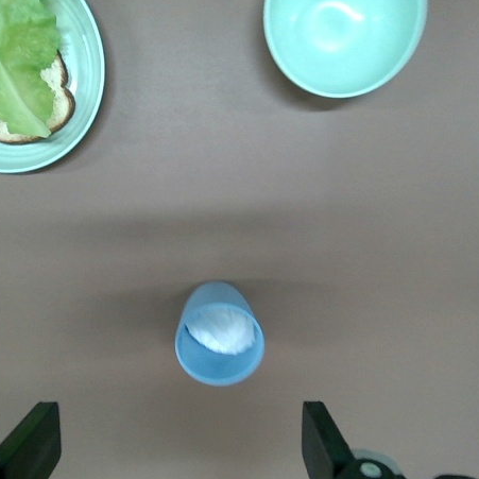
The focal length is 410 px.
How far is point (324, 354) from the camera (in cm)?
48.9
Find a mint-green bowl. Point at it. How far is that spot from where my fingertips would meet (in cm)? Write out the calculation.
Where the fingertips would meet: at (182, 410), depth: about 16.4 cm
Mint-green bowl: at (338, 46), depth: about 39.4 cm
Forward = object depth - fingertip depth = 39.4 - 16.4 = 23.0 cm
Right of the fingertips: about 13.6 cm
Down from the fingertips: about -26.4 cm
Straight-line distance = sqrt(forward^2 + right^2 + down^2) = sqrt(23.0^2 + 13.6^2 + (-26.4)^2) = 37.6 cm
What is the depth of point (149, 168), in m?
0.430
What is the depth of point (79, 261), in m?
0.453
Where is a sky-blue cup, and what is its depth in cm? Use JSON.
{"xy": [212, 368], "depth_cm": 40.4}
